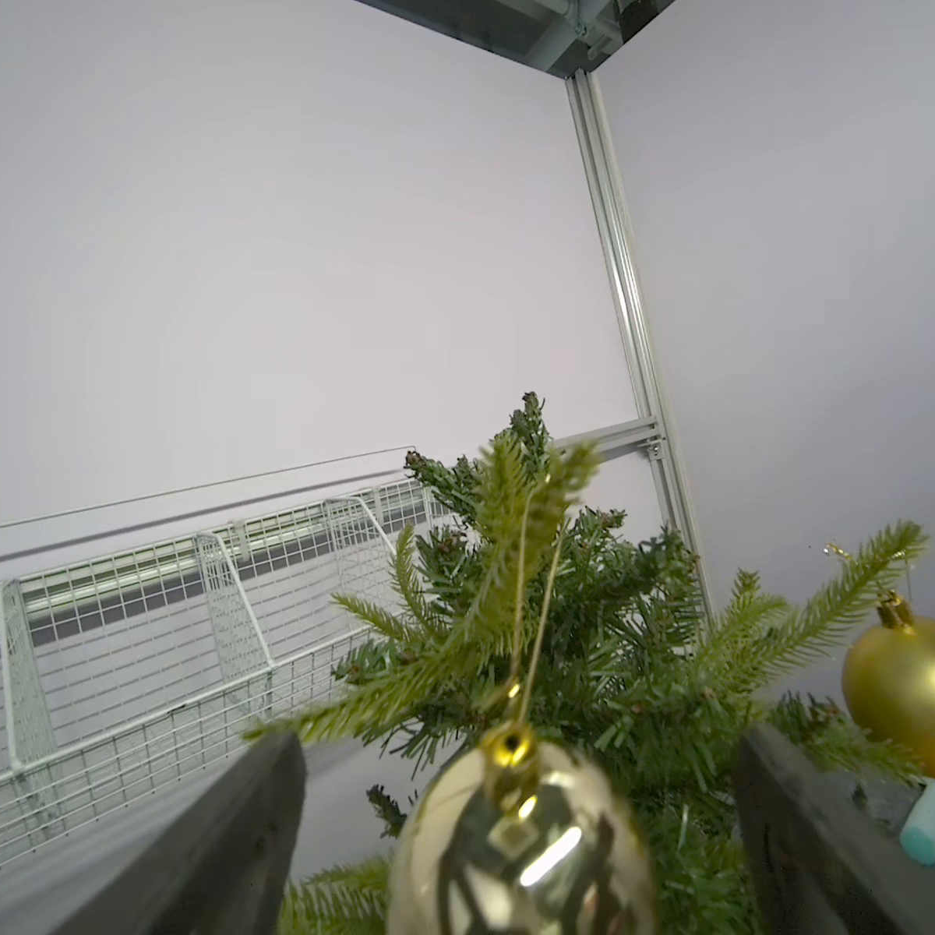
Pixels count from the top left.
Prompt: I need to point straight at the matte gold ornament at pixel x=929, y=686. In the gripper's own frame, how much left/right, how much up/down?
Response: Right by 15.9 cm, down by 7.2 cm

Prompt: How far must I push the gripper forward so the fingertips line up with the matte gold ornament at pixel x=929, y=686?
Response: Approximately 7.8 cm

